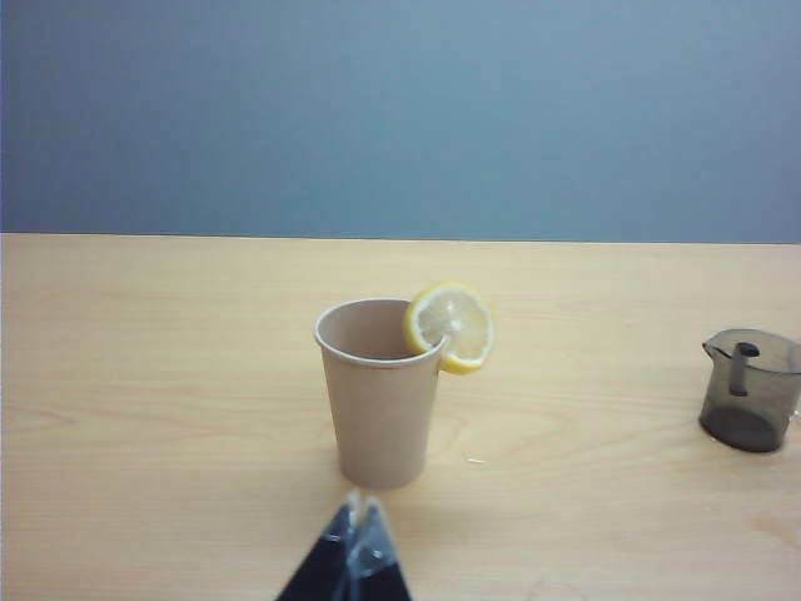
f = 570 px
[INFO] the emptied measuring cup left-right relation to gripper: right
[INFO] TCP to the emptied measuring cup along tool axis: 8.6 in
